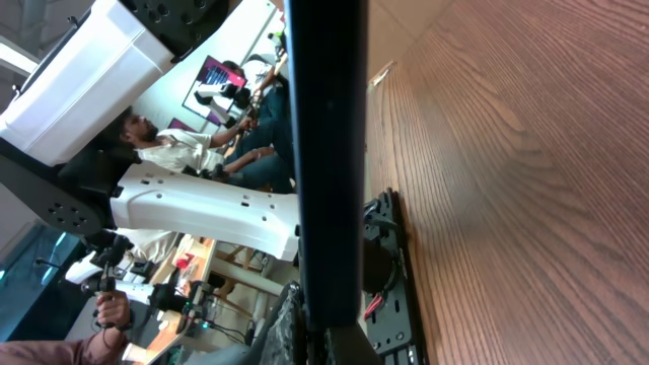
<question>So how far away from us is the surface at (27,284) in this picture, in feet? Roughly is fine. Reply in plain English.</question>
<answer>The surface at (27,284) is at a depth of 11 feet.</answer>
<question>Is the camera closer to the surface at (295,295) than to the surface at (198,308)? Reply YES or NO.</question>
<answer>YES</answer>
<question>Estimate the distance from the camera to the surface at (198,249). Give it in feet. Roughly is fine. Reply in plain English.</question>
<answer>The range from the camera to the surface at (198,249) is 6 feet.</answer>
<question>How far away from the viewer does the surface at (196,286) sit, in feet? Roughly is fine. Reply in plain English.</question>
<answer>The distance from the camera to the surface at (196,286) comes out to 5 feet.</answer>
<question>How far apart, point to point, are the surface at (27,284) and the surface at (198,249), in feet? Roughly is fine. Reply in plain English.</question>
<answer>The distance separating the surface at (27,284) and the surface at (198,249) is roughly 10 feet.</answer>
<question>Of the two, the surface at (146,20) and the surface at (442,284), which is closest to the camera? Reply in plain English.</question>
<answer>Of the surface at (442,284) and the surface at (146,20), the one nearer the lens is the surface at (146,20).</answer>
<question>I need the actual distance from the surface at (196,286) to the surface at (295,295), not the on-screen one. Give it in feet. Roughly is fine. Reply in plain English.</question>
<answer>The actual distance between the surface at (196,286) and the surface at (295,295) is close to 5 feet.</answer>
